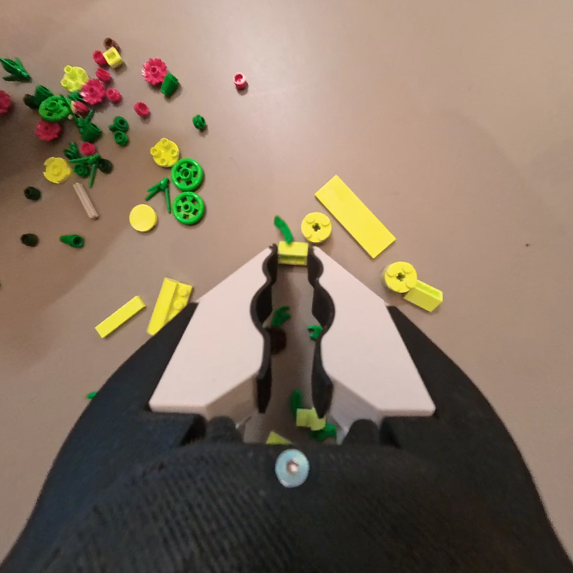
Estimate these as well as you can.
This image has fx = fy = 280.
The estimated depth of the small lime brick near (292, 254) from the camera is 15.0 cm.
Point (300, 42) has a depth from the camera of 15.4 cm.
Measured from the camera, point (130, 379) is 7.2 cm away.
